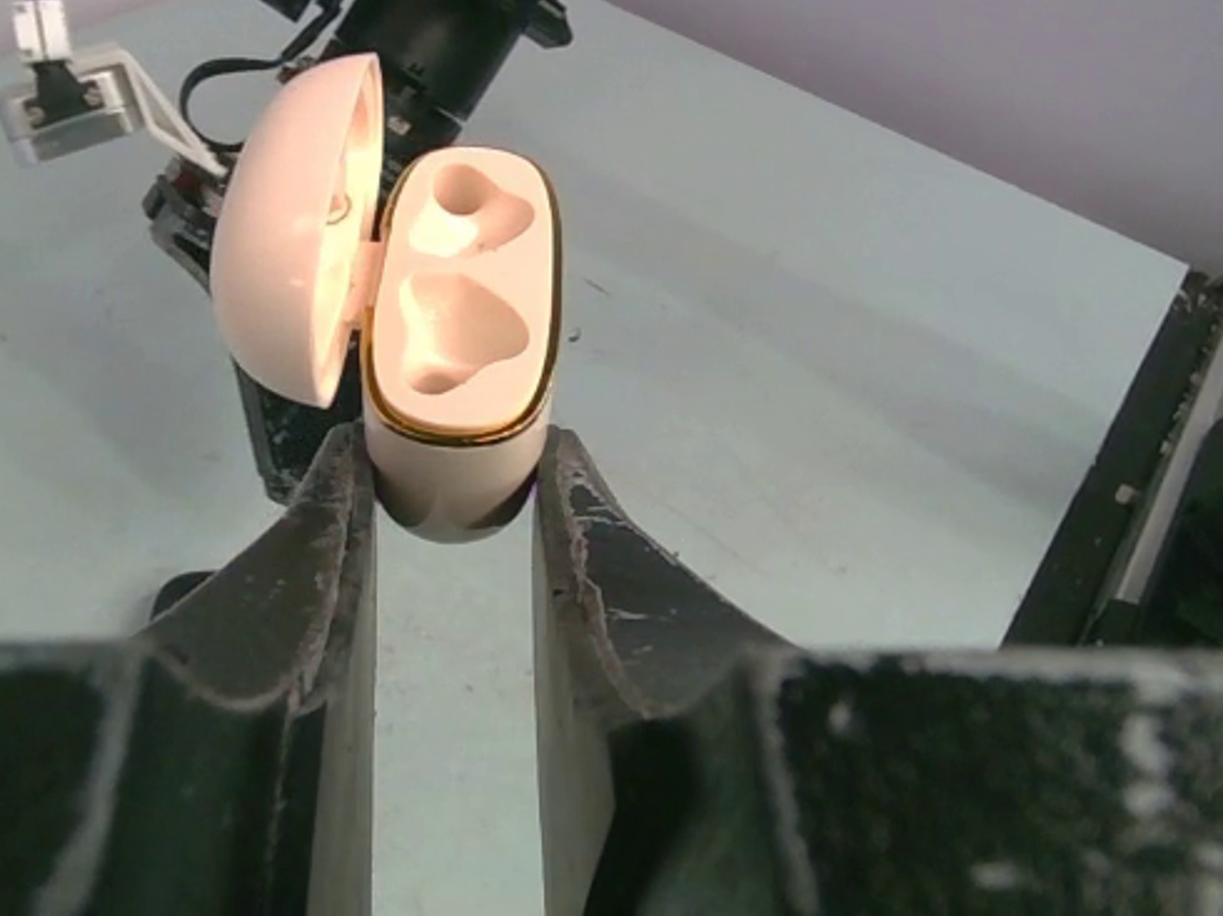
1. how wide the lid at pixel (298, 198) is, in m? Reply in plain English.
A gripper closing on the lid at pixel (298, 198) needs an opening of about 0.017 m.
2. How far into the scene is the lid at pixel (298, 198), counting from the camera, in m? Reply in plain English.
The lid at pixel (298, 198) has a depth from the camera of 0.116 m.
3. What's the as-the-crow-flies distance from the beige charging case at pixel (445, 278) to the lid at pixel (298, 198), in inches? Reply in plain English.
The beige charging case at pixel (445, 278) and the lid at pixel (298, 198) are 0.8 in apart.
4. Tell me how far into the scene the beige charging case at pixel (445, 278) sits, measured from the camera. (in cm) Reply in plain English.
The beige charging case at pixel (445, 278) has a depth from the camera of 12.8 cm.
